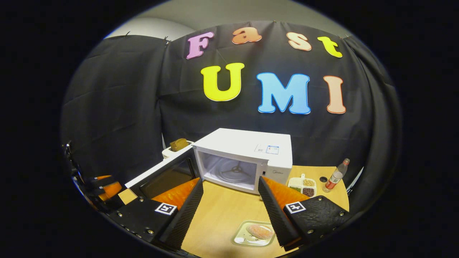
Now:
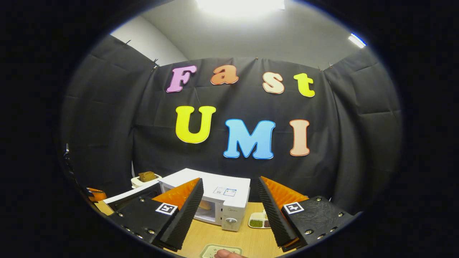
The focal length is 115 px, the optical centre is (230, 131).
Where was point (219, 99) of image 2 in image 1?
[245, 56]
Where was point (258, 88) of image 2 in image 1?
[284, 45]
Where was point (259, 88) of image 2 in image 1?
[286, 45]
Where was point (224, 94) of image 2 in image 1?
[250, 51]
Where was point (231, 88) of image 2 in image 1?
[256, 46]
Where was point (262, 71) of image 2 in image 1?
[284, 31]
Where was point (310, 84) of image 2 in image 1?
[335, 46]
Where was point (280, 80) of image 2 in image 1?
[305, 39]
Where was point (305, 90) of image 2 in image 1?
[332, 51]
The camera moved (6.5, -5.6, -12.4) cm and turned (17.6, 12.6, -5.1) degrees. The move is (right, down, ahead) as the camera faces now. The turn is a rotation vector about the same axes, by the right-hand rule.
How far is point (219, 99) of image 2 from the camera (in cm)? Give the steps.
Match in image 1: (245, 56)
Lens distortion: too large to triangulate
Depth by eye ≈ 89.4 cm
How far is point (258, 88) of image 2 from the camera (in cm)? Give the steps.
Match in image 1: (284, 45)
Lens distortion: too large to triangulate
Depth by eye ≈ 88.9 cm
